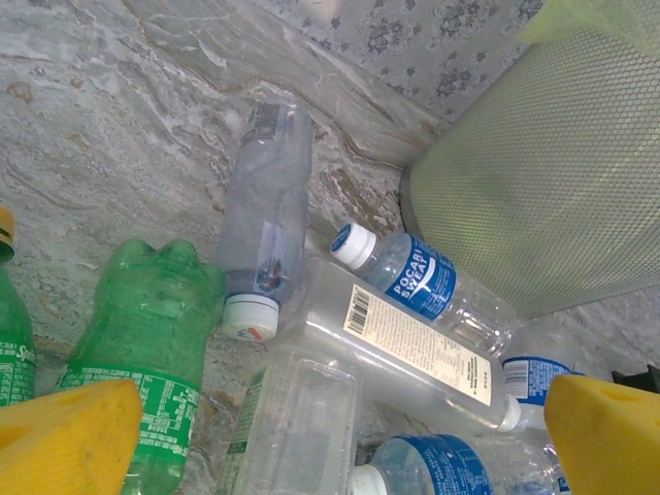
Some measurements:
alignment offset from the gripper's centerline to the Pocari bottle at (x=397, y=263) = 4.1 cm right, 6.2 cm down
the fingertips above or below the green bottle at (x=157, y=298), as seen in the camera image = below
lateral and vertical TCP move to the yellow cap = 15.3 cm left, 0.6 cm up
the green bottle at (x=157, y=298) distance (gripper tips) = 12.5 cm
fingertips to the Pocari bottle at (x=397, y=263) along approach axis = 18.7 cm
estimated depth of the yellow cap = 18.3 cm
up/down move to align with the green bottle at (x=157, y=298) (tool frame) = 2.9 cm down
